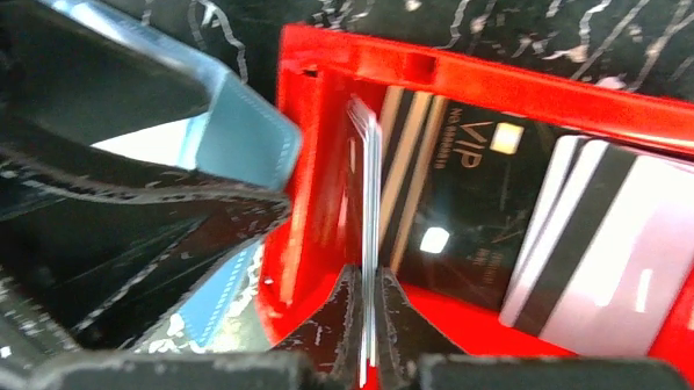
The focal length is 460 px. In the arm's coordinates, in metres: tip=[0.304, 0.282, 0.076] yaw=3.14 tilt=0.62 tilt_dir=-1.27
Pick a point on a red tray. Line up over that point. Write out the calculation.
Red tray: at (326, 65)
Going straight down, the gripper lands at: (396, 232)
Gap right in the image: about -0.017 m
Gap up in the image: about 0.067 m
Image right, in the arm's axes = (cos(yaw), sin(yaw)) = (cos(3.14), sin(3.14)) = (-1.000, 0.002)
Image up, in the arm's axes = (-sin(yaw), cos(yaw)) = (-0.002, -1.000)
Move = gap right * image right + gap up * image up = -0.017 * (-1.000, 0.002) + 0.067 * (-0.002, -1.000) = (0.017, -0.067) m
New position = tip + move = (0.304, 0.282) + (0.017, -0.067) = (0.321, 0.215) m
Length of the move = sqrt(0.017^2 + (-0.067)^2) = 0.069 m
Lined up before moving (within 0.02 m)? 0.069 >= 0.02, so no
